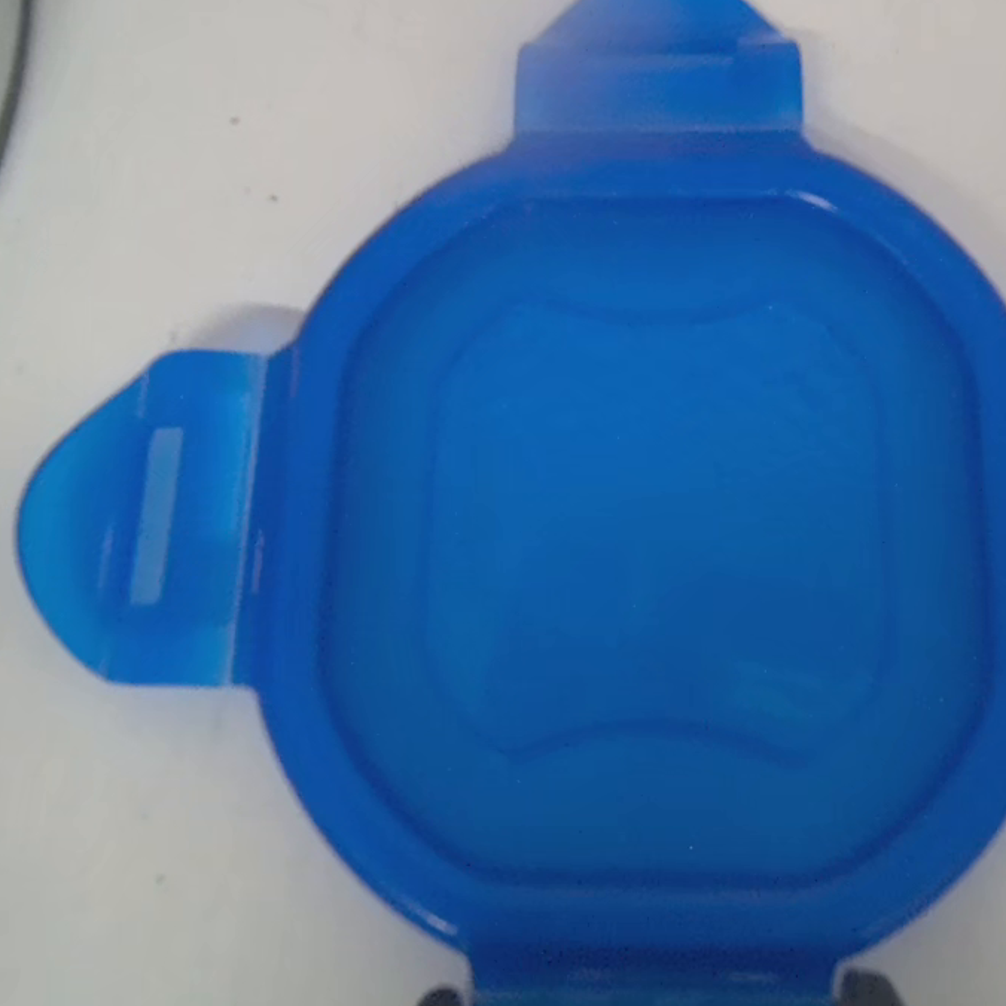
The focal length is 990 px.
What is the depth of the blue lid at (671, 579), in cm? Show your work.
Physical size ≈ 8.6 cm
Edge pixels: (376, 232), (937, 891)
Size in the image = √((937 − 376)² + (891 − 232)²) = 865 px
Distance = focal length × physical size / size in the image = 990 × 8.6 / 865 = 9.8 cm
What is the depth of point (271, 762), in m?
0.10
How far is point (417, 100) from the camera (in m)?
0.13
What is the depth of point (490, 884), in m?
0.09
